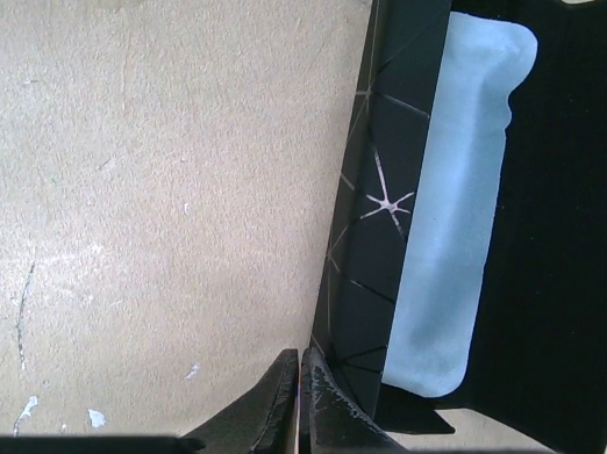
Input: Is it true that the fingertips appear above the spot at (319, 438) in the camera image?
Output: yes
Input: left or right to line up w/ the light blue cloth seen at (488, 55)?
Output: right
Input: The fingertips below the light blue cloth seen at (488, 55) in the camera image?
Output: yes
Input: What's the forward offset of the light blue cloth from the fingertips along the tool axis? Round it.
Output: 0.09 m
